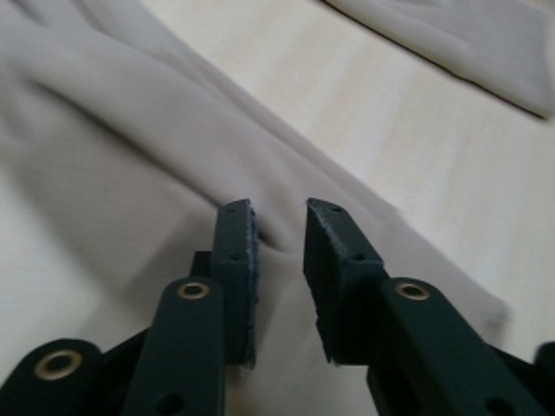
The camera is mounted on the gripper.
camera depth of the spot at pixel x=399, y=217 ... 6.3 inches
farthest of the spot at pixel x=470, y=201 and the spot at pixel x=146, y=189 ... The spot at pixel x=470, y=201
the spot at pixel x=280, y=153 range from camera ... 5.6 inches
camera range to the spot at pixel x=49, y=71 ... 4.3 inches
